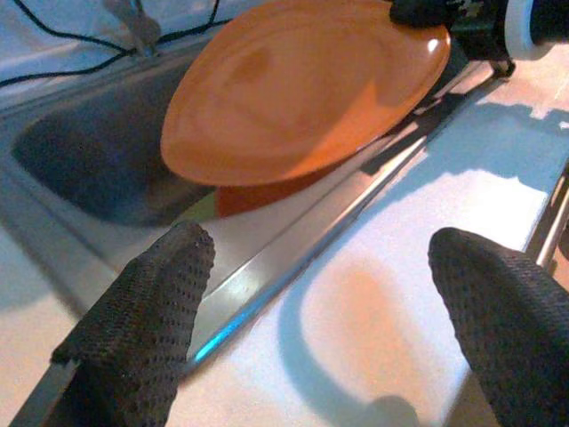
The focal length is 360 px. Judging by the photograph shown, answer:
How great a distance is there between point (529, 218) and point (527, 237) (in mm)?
14

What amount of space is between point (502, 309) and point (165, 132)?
0.924 feet

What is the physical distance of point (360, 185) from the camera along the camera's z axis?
197 mm

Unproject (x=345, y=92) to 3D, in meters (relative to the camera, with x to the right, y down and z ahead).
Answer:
(0.041, -0.088, 0.260)

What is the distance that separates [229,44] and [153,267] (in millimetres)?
322

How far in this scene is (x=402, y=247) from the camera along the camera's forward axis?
16.4cm

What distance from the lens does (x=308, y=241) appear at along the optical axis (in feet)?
0.550

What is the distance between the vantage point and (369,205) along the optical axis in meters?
0.187

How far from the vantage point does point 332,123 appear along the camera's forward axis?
0.245m

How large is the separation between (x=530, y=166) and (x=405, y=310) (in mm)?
130

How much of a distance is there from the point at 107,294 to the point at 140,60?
486 millimetres

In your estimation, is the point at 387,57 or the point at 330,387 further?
the point at 387,57

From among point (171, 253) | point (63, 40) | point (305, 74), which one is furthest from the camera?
point (63, 40)

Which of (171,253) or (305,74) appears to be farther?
(305,74)

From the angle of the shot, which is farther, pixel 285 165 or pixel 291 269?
pixel 285 165

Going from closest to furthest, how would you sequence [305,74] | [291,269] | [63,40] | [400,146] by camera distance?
[291,269] < [400,146] < [305,74] < [63,40]

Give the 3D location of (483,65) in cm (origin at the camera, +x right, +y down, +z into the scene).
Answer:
(16.2, -12.4, 29.7)

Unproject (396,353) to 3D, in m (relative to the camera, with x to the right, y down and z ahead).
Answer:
(0.039, 0.049, 0.127)

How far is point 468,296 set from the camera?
0.271 feet

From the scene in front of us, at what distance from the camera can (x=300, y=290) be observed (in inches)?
5.90

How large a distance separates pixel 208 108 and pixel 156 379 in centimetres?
26.8

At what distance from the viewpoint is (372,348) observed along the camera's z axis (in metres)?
0.129

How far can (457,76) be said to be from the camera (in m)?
0.283
